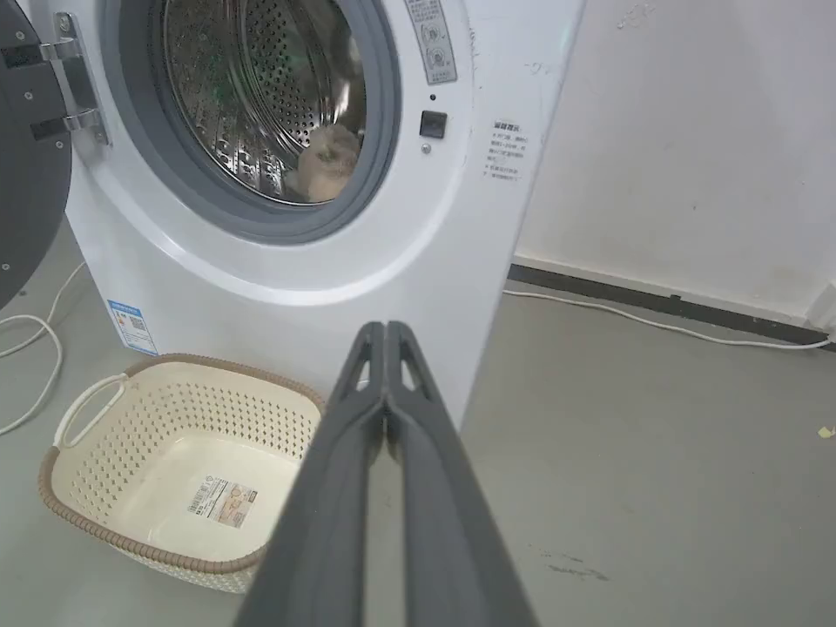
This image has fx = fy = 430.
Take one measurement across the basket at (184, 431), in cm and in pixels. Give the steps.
Real size: about 25.5 cm
Edges: (131, 557), (215, 360)
Size in the image = sqrt((215 - 131)^2 + (557 - 360)^2) = 214 px
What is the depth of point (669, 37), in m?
0.677
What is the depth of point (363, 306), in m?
0.514
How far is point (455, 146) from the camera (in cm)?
38.4
